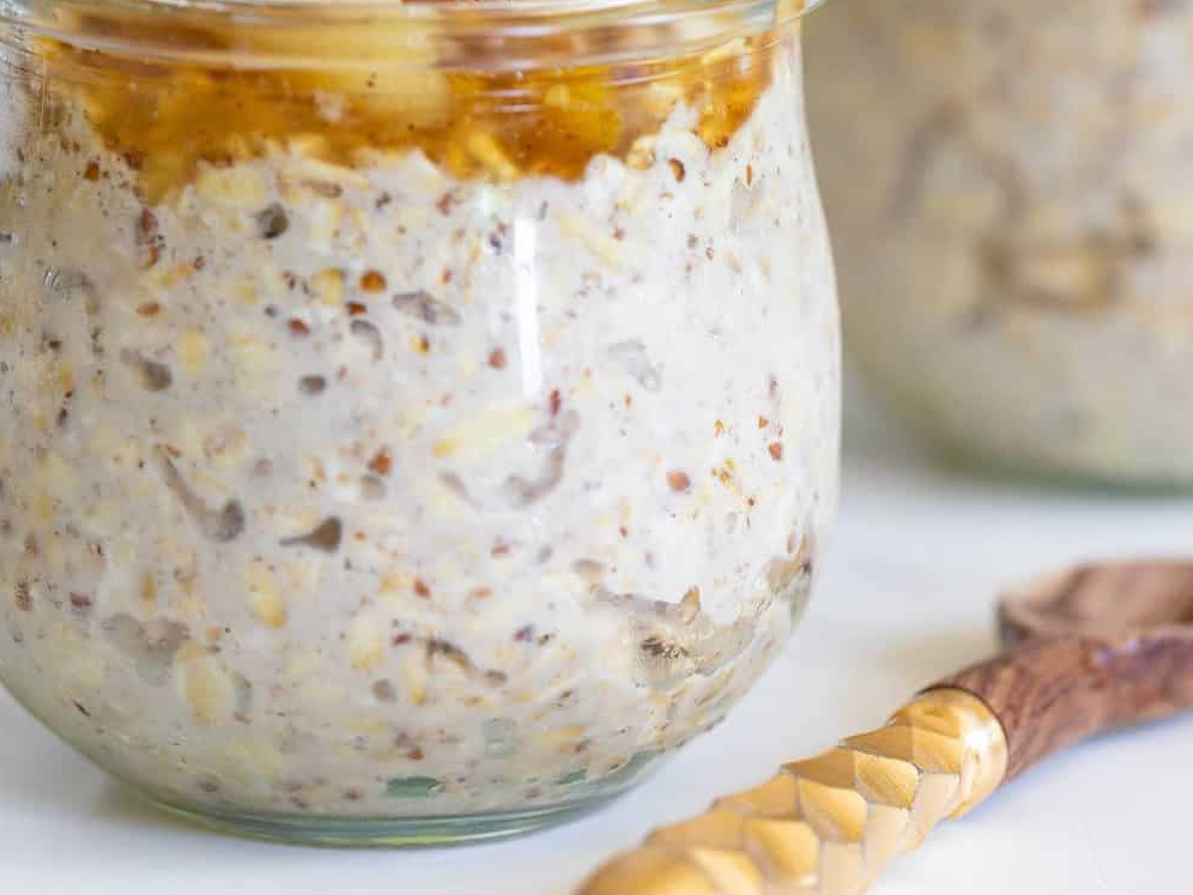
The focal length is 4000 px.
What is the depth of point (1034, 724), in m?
0.348
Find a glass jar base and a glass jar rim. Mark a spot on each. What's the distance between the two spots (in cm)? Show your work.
Glass jar base: at (397, 827), depth ≈ 33.0 cm
Glass jar rim: at (373, 26), depth ≈ 31.1 cm
Offset in the image plane ≈ 6.6 cm
Depth offset = 33.0 − 31.1 = 1.9 cm
Straight-line distance = √(offset in the image plane² + depth offset²) = √(6.6² + 1.9²) = 6.9 cm
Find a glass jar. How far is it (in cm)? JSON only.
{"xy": [382, 380], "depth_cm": 31.3}
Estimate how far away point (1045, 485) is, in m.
0.428
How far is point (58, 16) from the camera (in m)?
0.321
